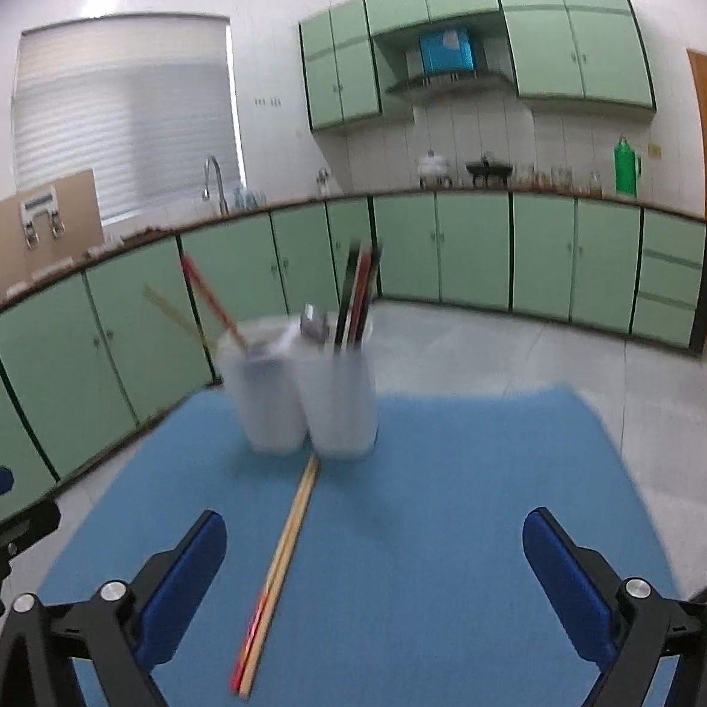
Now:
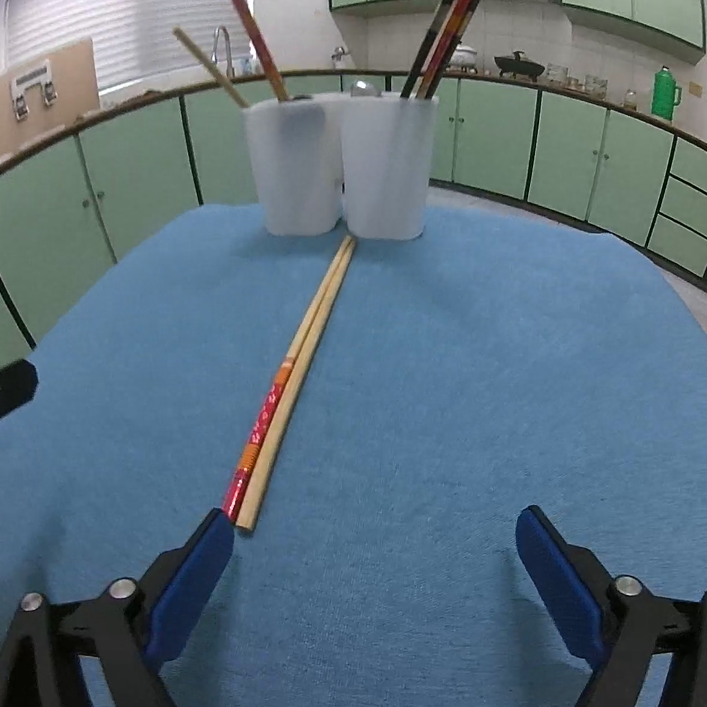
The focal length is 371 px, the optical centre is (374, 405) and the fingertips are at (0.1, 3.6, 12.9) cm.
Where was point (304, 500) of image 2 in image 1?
[288, 685]
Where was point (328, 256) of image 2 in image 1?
[296, 481]
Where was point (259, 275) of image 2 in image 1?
[244, 498]
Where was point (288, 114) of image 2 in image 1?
[251, 365]
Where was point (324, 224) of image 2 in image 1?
[295, 441]
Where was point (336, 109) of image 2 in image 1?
[287, 361]
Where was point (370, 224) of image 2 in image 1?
[329, 444]
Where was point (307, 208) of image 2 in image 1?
[279, 430]
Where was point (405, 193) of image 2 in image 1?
[352, 421]
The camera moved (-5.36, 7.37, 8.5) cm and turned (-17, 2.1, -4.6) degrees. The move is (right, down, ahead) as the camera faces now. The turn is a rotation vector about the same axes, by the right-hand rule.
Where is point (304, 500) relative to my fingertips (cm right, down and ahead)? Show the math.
In image 1: (288, 685)
Lens distortion: too large to triangulate
Estimated depth ≈ 13.6 cm
Right of the camera ≈ -2.7 cm
Down from the camera ≈ 3.6 cm
Offset = (right, down, depth) - fingertips = (-2.7, 3.6, 13.6) - (0.1, 3.6, 12.9) = (-2.8, 0.0, 0.7) cm
Would closing now pinch that exact spot? maybe
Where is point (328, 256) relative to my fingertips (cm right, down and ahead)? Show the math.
In image 1: (296, 481)
Lens distortion: too large to triangulate
Estimated depth ≈ 26.5 cm
Right of the camera ≈ -3.5 cm
Down from the camera ≈ -11.4 cm
Offset = (right, down, depth) - fingertips = (-3.5, -11.4, 26.5) - (0.1, 3.6, 12.9) = (-3.6, -15.0, 13.6) cm
Would closing now pinch that exact spot? no
